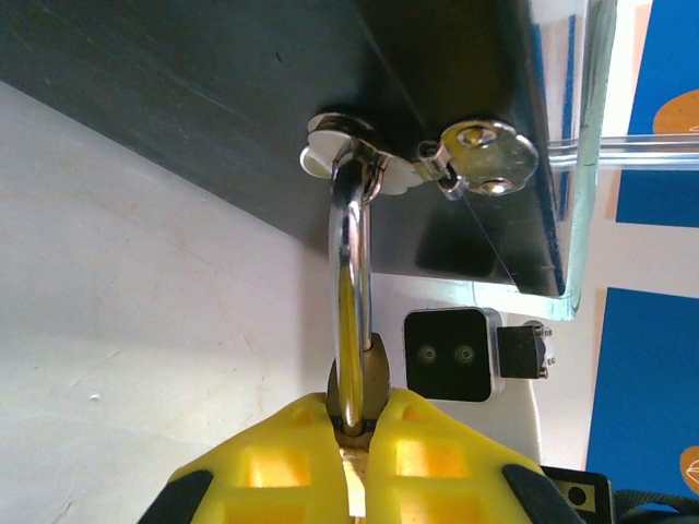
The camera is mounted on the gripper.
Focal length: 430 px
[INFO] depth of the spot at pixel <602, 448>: 23.0 in
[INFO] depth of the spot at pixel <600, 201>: 28.0 in
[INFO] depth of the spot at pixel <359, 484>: 3.3 in
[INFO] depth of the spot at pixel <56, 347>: 3.7 in
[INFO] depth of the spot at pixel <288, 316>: 6.5 in
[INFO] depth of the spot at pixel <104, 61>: 2.4 in
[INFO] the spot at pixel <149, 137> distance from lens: 3.5 in
